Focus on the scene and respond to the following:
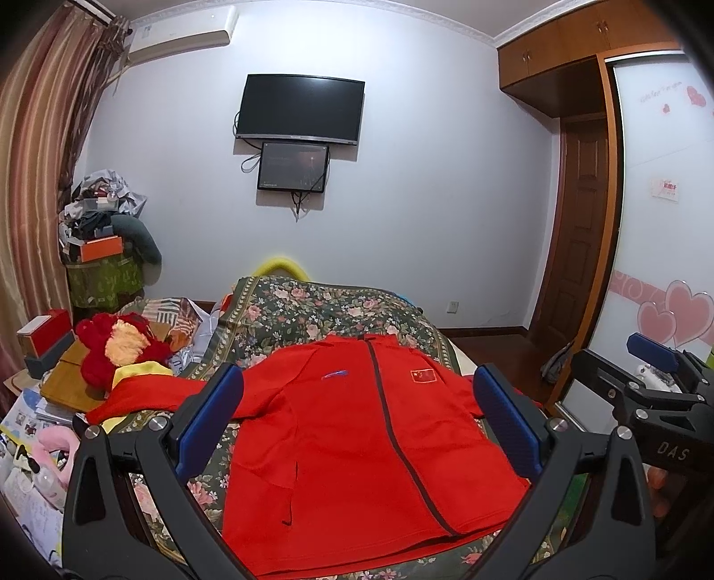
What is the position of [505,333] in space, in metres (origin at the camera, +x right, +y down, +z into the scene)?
(1.338, 0.414, 2.207)

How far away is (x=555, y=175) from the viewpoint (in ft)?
5.777

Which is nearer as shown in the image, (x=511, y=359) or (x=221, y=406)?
(x=221, y=406)

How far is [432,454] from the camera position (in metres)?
0.381

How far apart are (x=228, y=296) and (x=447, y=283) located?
1.541 m

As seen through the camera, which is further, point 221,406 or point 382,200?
point 382,200

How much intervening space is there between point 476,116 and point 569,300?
154.7cm

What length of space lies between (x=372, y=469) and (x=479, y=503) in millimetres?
169

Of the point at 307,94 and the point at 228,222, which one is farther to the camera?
the point at 228,222

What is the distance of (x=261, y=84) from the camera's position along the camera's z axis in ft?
3.962

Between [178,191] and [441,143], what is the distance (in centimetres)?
173.0

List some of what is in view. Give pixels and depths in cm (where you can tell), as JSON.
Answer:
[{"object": "television", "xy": [299, 109], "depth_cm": 131.1}, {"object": "jacket", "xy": [357, 446], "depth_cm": 41.0}, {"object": "wardrobe", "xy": [661, 223]}, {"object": "bed", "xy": [313, 308], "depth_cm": 90.7}]

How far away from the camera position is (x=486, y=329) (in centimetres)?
214.8

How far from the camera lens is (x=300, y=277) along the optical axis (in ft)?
5.512

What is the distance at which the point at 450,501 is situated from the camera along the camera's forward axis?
264 mm

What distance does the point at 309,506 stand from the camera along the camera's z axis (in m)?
0.268

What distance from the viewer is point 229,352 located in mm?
683

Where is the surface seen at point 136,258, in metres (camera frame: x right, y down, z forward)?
(-1.424, -0.188, 1.325)
